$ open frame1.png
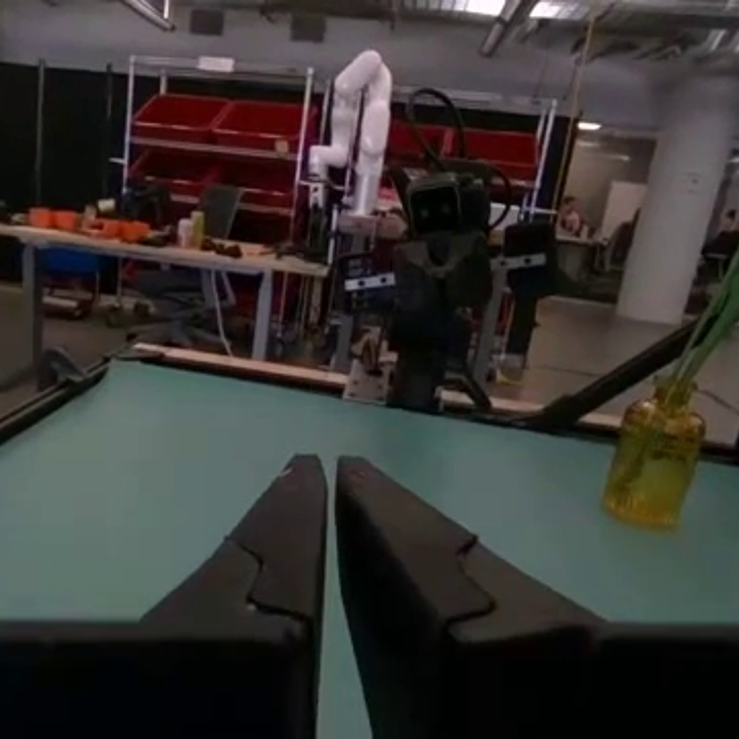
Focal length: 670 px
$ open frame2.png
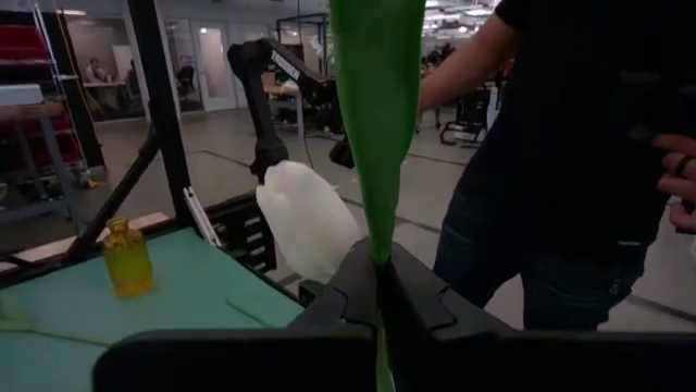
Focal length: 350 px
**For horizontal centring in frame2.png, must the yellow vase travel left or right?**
right

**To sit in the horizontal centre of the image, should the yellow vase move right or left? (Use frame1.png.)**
left

